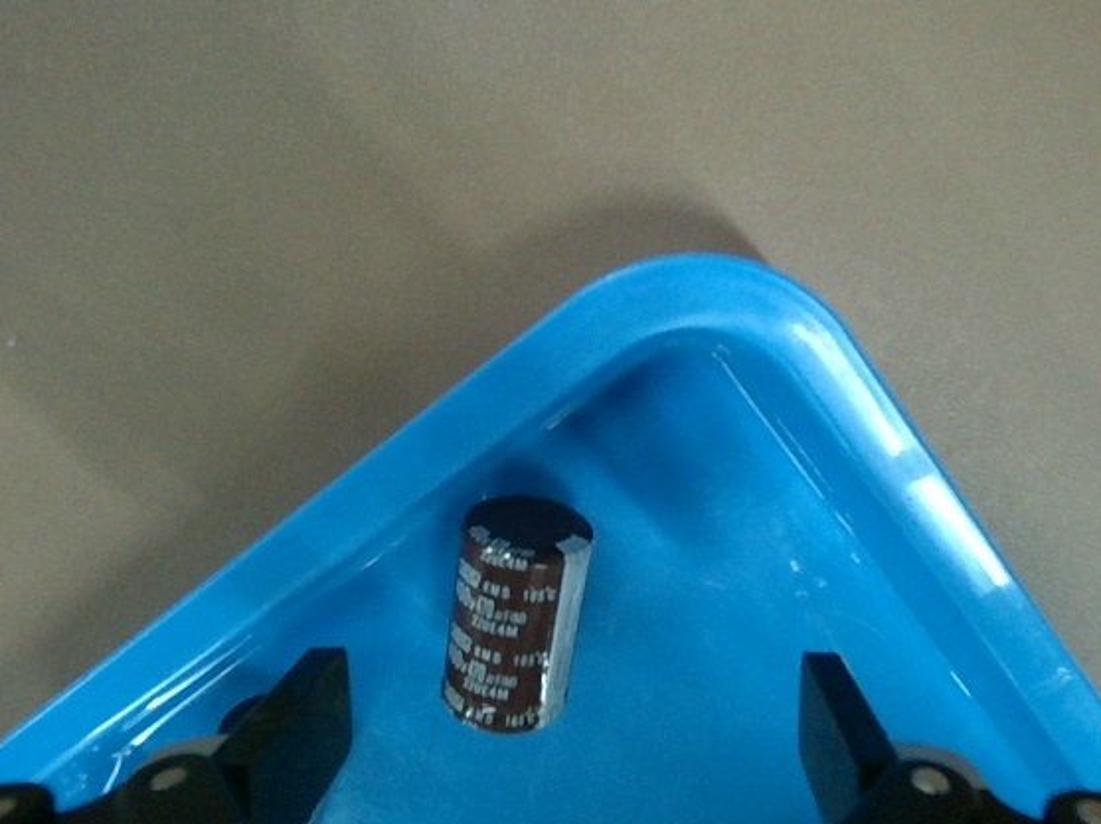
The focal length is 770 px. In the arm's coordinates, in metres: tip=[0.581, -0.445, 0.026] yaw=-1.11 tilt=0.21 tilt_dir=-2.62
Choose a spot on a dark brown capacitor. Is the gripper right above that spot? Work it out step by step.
Dark brown capacitor: at (516, 613)
Spot straight below the gripper: (576, 668)
Offset right in the image ≈ -0.012 m
Offset up in the image ≈ 0.018 m
Image right, in the arm's axes = (cos(yaw), sin(yaw)) = (cos(-1.11), sin(-1.11)) = (0.445, -0.896)
Image up, in the arm's axes = (-sin(yaw), cos(yaw)) = (0.896, 0.445)
Move = offset right * image right + offset up * image up = -0.012 * (0.445, -0.896) + 0.018 * (0.896, 0.445) = (0.011, 0.019) m
Target = tip + move = (0.581, -0.445) + (0.011, 0.019) = (0.592, -0.426) m
Length of the move = sqrt(0.011^2 + 0.019^2) = 0.022 m
Lined up (within 0.02 m)? 0.022 >= 0.02, so no
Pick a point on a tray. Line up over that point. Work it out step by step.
Tray: at (815, 346)
Spot straight below the gripper: (576, 668)
Offset right in the image ≈ 0.046 m
Offset up in the image ≈ 0.075 m
Image right, in the arm's axes = (cos(yaw), sin(yaw)) = (cos(-1.11), sin(-1.11)) = (0.445, -0.896)
Image up, in the arm's axes = (-sin(yaw), cos(yaw)) = (0.896, 0.445)
Move = offset right * image right + offset up * image up = 0.046 * (0.445, -0.896) + 0.075 * (0.896, 0.445) = (0.088, -0.008) m
Target = tip + move = (0.581, -0.445) + (0.088, -0.008) = (0.669, -0.453) m
Length of the move = sqrt(0.088^2 + (-0.008)^2) = 0.088 m
Lined up to begin with (within 0.02 m)? 0.088 >= 0.02, so no
